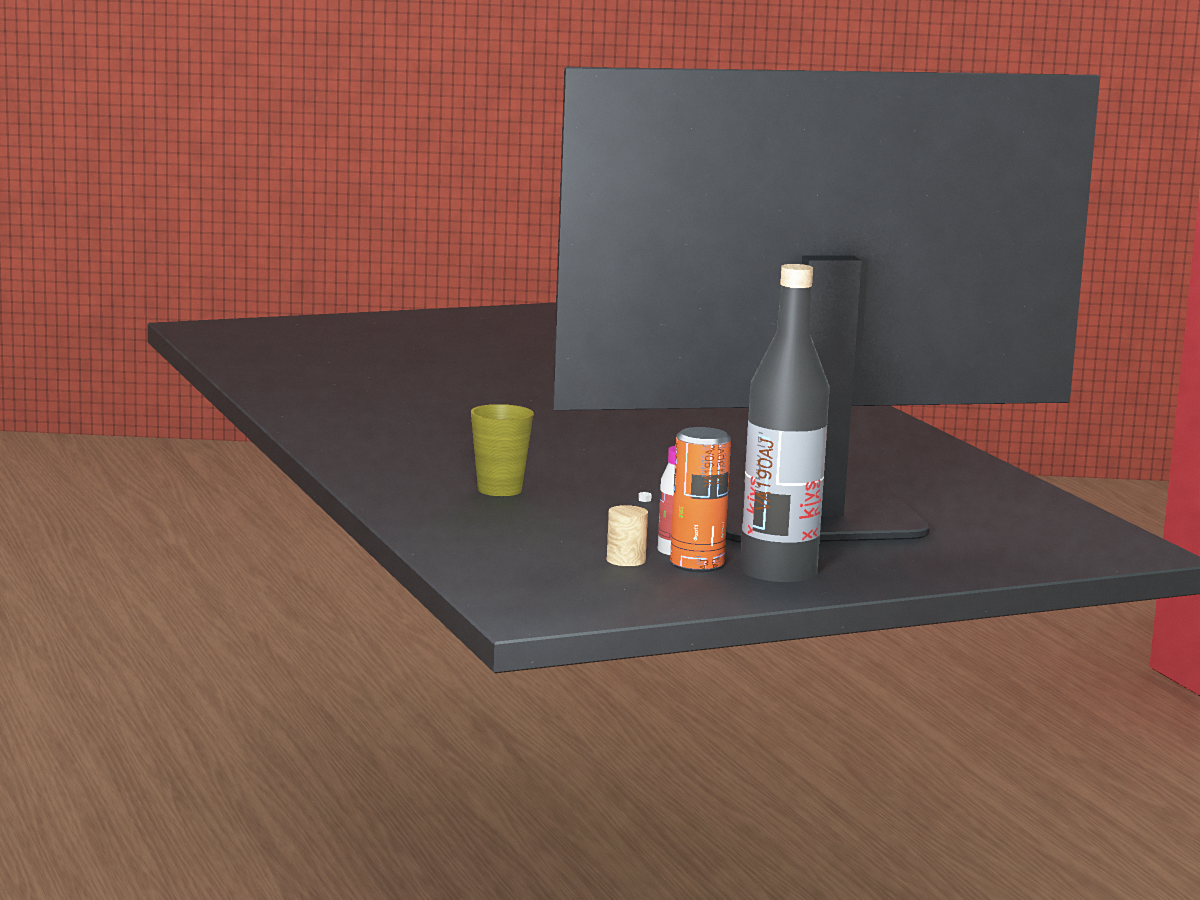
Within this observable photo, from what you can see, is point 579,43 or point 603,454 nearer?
point 603,454

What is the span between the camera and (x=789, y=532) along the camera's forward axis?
2.35 metres

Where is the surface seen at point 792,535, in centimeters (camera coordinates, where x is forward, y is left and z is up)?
(235.0, -18.4, -8.2)

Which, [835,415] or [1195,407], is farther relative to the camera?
[1195,407]

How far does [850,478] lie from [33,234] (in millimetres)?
3038

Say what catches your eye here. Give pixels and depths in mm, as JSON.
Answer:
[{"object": "monitor", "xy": [844, 191], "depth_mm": 2481}, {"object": "cylinder", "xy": [627, 535], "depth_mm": 2382}]

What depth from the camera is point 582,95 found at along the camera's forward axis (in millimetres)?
2398

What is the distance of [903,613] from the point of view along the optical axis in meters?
2.33

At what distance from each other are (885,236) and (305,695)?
176.4cm

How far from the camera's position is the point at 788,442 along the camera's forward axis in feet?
7.63

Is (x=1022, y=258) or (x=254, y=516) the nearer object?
(x=1022, y=258)

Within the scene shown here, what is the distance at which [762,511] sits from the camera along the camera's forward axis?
2.35 meters

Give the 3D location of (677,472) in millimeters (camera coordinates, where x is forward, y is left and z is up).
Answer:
(2365, -75, -22)

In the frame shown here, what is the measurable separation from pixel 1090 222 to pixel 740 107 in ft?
9.78

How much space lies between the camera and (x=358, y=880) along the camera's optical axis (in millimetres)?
3319

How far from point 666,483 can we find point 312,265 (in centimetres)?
302.0

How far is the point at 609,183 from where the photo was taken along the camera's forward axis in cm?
242.7

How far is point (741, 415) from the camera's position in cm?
297.5
